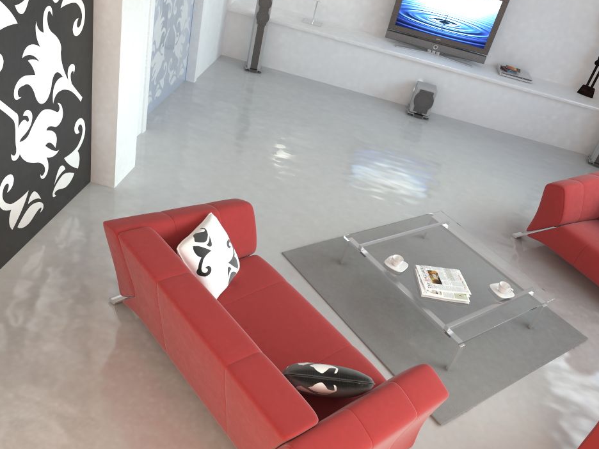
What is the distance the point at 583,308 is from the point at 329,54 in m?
4.47

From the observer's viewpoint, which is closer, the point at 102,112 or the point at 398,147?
the point at 102,112

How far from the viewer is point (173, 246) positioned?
3205 mm

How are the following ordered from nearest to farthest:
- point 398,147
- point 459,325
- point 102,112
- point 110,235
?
point 110,235 → point 459,325 → point 102,112 → point 398,147

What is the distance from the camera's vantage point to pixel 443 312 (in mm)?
3707

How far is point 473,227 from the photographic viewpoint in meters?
5.30

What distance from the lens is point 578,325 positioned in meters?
4.40

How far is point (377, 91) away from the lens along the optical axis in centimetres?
755

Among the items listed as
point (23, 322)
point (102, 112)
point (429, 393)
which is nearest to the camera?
point (429, 393)

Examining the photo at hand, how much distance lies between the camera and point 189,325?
256 centimetres

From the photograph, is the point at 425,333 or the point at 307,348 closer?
the point at 307,348

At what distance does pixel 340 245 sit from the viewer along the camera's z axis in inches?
180

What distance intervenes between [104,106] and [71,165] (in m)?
0.50

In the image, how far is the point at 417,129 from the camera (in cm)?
698

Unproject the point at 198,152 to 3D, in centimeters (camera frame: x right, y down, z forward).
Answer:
(-95, -68, 533)

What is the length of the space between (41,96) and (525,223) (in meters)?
4.42

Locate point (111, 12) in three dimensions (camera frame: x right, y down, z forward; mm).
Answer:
(-1267, -1426, 3802)

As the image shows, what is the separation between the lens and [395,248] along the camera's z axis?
4.20 metres

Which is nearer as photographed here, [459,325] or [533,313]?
[459,325]

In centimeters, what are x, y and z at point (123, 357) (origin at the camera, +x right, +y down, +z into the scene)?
(-100, 75, 323)

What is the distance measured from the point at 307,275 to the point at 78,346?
1.65 metres

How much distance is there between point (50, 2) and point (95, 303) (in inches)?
71.1

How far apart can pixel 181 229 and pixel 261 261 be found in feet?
1.93
